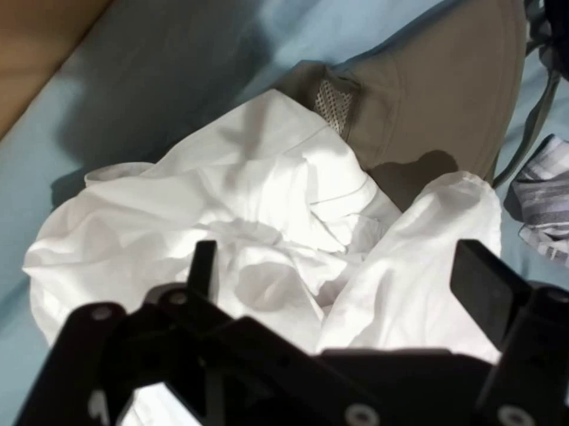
Question: Tell me whether the brown hat at (444, 83) is closer to the camera than the point at (380, 355). Write 'NOT_FOUND' for anything that's not in the picture.
Answer: No.

Question: Compute the depth of the white cloth at (277, 189) in camera coordinates. [mm] Answer in a sentence. Write 'NOT_FOUND' for anything that's not in the picture.
Answer: In this image, the depth of the white cloth at (277, 189) is roughly 258 mm.

Question: Find the thin strap. Give the pixel, then the depth in mm. Write 'NOT_FOUND' for anything that's not in the picture.
Answer: (532, 128), 327 mm

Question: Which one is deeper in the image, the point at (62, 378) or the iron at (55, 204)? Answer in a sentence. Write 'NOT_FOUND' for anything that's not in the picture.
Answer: NOT_FOUND

Question: How much distance lies between the point at (409, 33) and the point at (410, 320), point to point (mm)? Answer in a sentence.
Answer: The actual distance between the point at (409, 33) and the point at (410, 320) is close to 189 mm.

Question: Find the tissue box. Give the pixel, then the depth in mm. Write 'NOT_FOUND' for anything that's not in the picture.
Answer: NOT_FOUND

Question: Point to the curved brim, then give the depth in mm. Write 'NOT_FOUND' for anything that's not in the picture.
Answer: (504, 77), 305 mm

